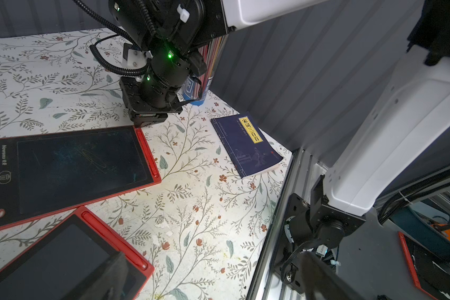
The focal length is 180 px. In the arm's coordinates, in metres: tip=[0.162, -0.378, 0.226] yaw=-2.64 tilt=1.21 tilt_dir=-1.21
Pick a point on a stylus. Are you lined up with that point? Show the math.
Stylus: at (97, 226)
Where the gripper would land if lowered vertically: (157, 299)
Error right in the picture ≈ -0.103 m
Error up in the picture ≈ 0.078 m
Picture right, in the arm's axes = (cos(yaw), sin(yaw)) = (cos(-2.64), sin(-2.64)) = (-0.877, -0.481)
Picture up, in the arm's axes = (-sin(yaw), cos(yaw)) = (0.481, -0.877)
Move = error right * picture right + error up * picture up = -0.103 * (-0.877, -0.481) + 0.078 * (0.481, -0.877) = (0.128, -0.019) m
Goal = tip + move = (0.162, -0.378) + (0.128, -0.019) = (0.290, -0.397) m
Length of the move = sqrt(0.128^2 + (-0.019)^2) = 0.129 m
Lined up (within 0.02 m)? 0.129 >= 0.02, so no
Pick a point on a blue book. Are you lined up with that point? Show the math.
Blue book: at (255, 158)
Where the gripper would land if lowered vertically: (157, 299)
Error right in the picture ≈ 0.190 m
Error up in the picture ≈ 0.278 m
Picture right, in the arm's axes = (cos(yaw), sin(yaw)) = (cos(-2.64), sin(-2.64)) = (-0.877, -0.481)
Picture up, in the arm's axes = (-sin(yaw), cos(yaw)) = (0.481, -0.877)
Move = error right * picture right + error up * picture up = 0.190 * (-0.877, -0.481) + 0.278 * (0.481, -0.877) = (-0.033, -0.335) m
Goal = tip + move = (0.162, -0.378) + (-0.033, -0.335) = (0.129, -0.713) m
Length of the move = sqrt((-0.033)^2 + (-0.335)^2) = 0.337 m
Lined up (within 0.02 m)? 0.337 >= 0.02, so no
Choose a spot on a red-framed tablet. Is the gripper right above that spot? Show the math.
Red-framed tablet: at (53, 173)
Where the gripper would land if lowered vertically: (157, 299)
Error right in the picture ≈ -0.193 m
Error up in the picture ≈ 0.146 m
Picture right, in the arm's axes = (cos(yaw), sin(yaw)) = (cos(-2.64), sin(-2.64)) = (-0.877, -0.481)
Picture up, in the arm's axes = (-sin(yaw), cos(yaw)) = (0.481, -0.877)
Move = error right * picture right + error up * picture up = -0.193 * (-0.877, -0.481) + 0.146 * (0.481, -0.877) = (0.239, -0.035) m
Goal = tip + move = (0.162, -0.378) + (0.239, -0.035) = (0.401, -0.413) m
Length of the move = sqrt(0.239^2 + (-0.035)^2) = 0.242 m
Lined up (within 0.02 m)? 0.242 >= 0.02, so no
